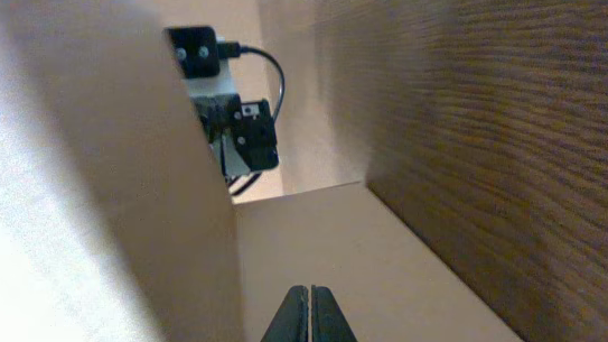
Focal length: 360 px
Comparing how far the point at (474, 92) and the point at (427, 218) are from the camera, the farther is the point at (427, 218).
In camera coordinates, the point at (401, 26) has a depth of 17.6 centimeters.
In camera coordinates, the point at (445, 274) has a depth of 16.8 centimeters.
The point at (345, 228) is farther from the camera than the point at (495, 234) by 8.1 centimeters.
The photo places the point at (399, 105) at a depth of 19.4 centimeters.
